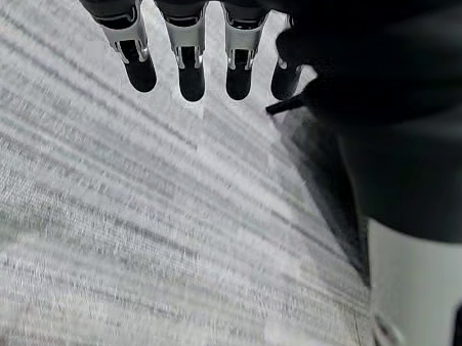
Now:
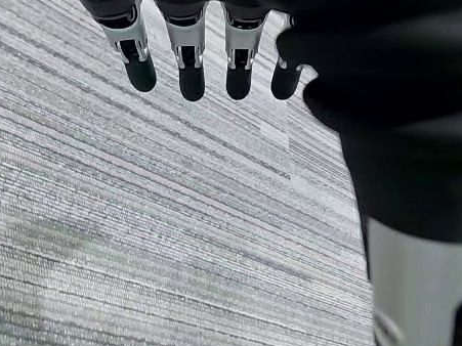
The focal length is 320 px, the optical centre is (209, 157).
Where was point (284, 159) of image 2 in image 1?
[196, 128]
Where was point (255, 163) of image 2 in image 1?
[158, 125]
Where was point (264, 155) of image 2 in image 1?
[172, 119]
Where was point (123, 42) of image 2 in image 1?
on the gripper
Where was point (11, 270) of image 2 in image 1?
out of view
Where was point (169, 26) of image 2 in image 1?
on the gripper
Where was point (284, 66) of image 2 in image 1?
on the gripper
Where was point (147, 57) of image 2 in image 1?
on the gripper
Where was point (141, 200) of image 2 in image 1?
out of view
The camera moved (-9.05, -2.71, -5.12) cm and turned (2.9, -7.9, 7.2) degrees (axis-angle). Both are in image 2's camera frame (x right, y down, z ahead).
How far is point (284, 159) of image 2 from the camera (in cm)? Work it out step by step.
Match in image 1: (196, 128)
Lens distortion: small
With the camera's turn undone = (196, 128) rotated by (-2.9, 7.9, -7.2) degrees = (238, 143)
Parallax in x = 238 - 284 = -46 px
Pixels from centre = 238 - 209 = 29 px
Depth = (focal length · move right - pixels from centre · move ahead) / parallax = (320 · (-9.05) - 29 · (-5.12)) / (-46) = (-2896 - (-148.48)) / (-46) = -2747.52 / (-46) = 59.7 cm
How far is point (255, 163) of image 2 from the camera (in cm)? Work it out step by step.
Match in image 1: (158, 125)
Lens distortion: small
With the camera's turn undone = (158, 125) rotated by (-2.9, 7.9, -7.2) degrees = (200, 145)
Parallax in x = 200 - 255 = -55 px
Pixels from centre = 200 - 209 = -9 px
Depth = (focal length · move right - pixels from centre · move ahead) / parallax = (320 · (-9.05) - (-9) · (-5.12)) / (-55) = (-2896 - 46.08) / (-55) = -2942.08 / (-55) = 53.5 cm
